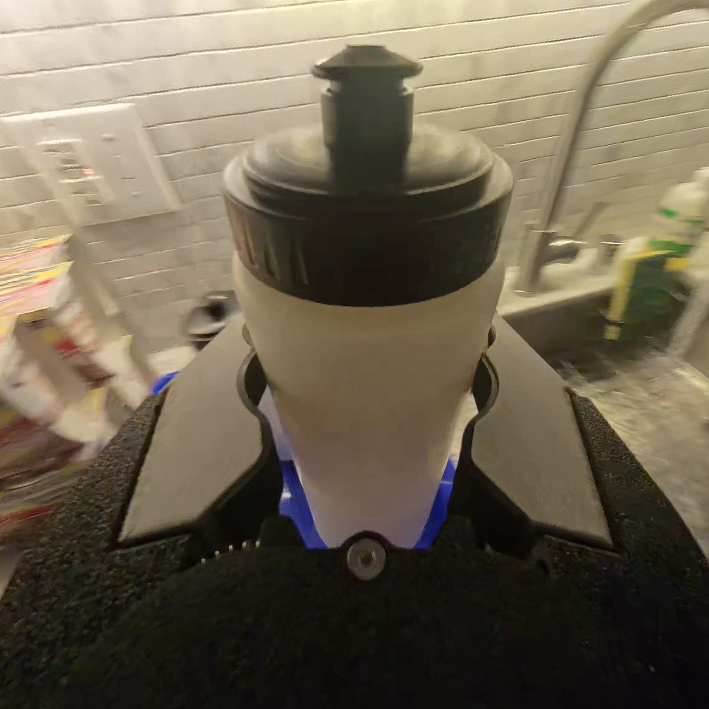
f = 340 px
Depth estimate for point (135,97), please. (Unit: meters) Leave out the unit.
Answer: 0.364
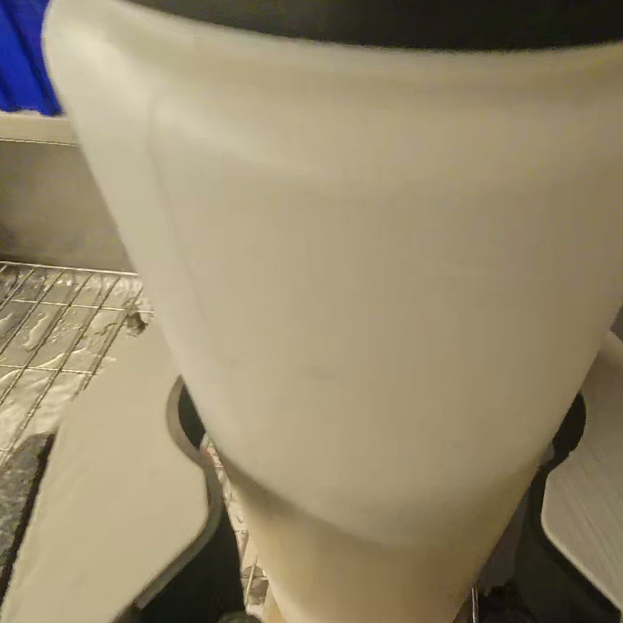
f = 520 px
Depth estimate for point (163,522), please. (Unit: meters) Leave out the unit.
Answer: 0.074
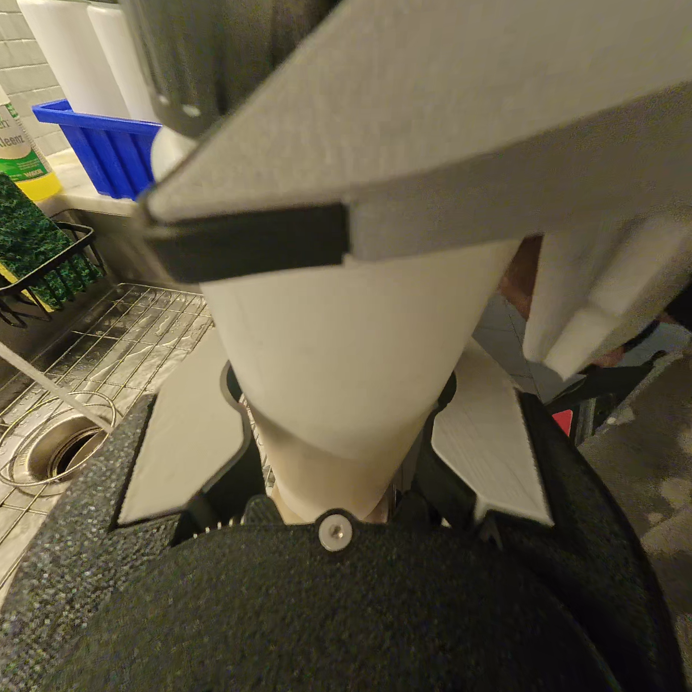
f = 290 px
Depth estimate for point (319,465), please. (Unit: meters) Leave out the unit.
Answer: 0.099
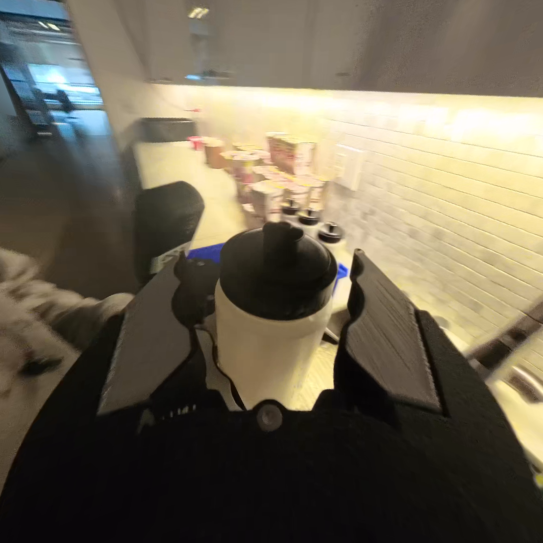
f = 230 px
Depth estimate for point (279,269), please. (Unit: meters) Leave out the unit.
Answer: 0.109
